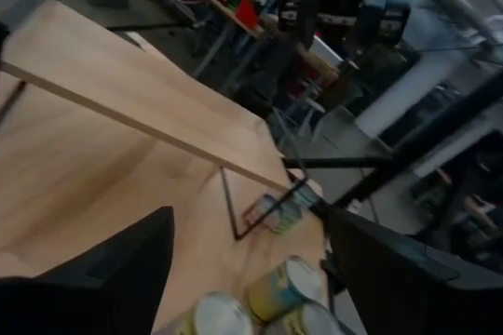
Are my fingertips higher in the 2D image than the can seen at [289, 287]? yes
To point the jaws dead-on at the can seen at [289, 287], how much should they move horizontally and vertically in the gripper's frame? 7.2 cm right / 23.3 cm down
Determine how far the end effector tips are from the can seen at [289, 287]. approximately 33.8 cm
